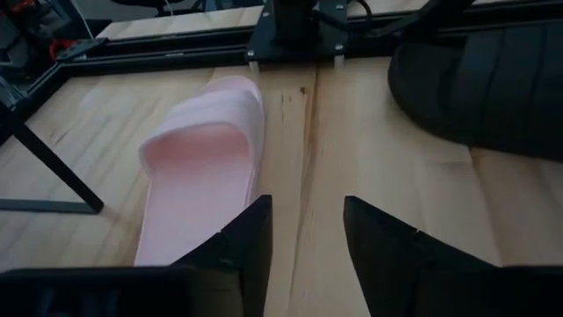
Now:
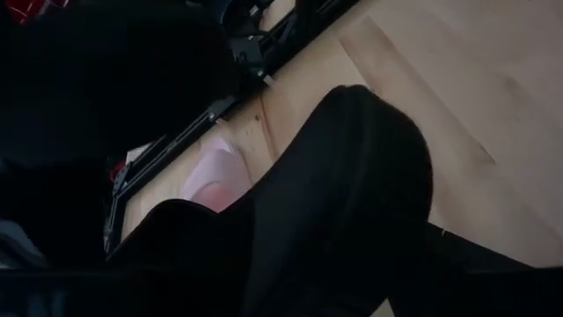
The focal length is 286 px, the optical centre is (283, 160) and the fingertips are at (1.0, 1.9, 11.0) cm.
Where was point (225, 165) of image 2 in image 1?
[252, 115]
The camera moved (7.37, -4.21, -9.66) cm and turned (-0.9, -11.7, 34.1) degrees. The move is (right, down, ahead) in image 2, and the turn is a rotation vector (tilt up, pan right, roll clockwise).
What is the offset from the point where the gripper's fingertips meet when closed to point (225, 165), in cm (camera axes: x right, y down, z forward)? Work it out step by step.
Same point in image 1: (252, 115)
Lens distortion: small
Without the rotation = (252, 115) rotated by (0.9, 11.7, -34.1) degrees = (286, 119)
Disparity in x = 286 - 225 = 61 px
Pixels from centre = 286 - 283 = 3 px
Depth = (focal length × move right - pixels from centre × move ahead) / disparity = (286 × 7.37 - 3 × (-9.66)) / 61 = (2107.82 - (-28.98)) / 61 = 2136.8 / 61 = 35.0 cm
Right of the camera = (x - centre x) × depth / focal length = (225 - 283) × 35.0 / 286 = -7.1 cm
Down from the camera = (y - centre y) × depth / focal length = (165 - 160) × 35.0 / 286 = 0.6 cm
Offset = (right, down, depth) - fingertips = (-7.1, 0.6, 35.0) - (1.0, 1.9, 11.0) = (-8.1, -1.3, 24.0) cm
Between the fingers? no
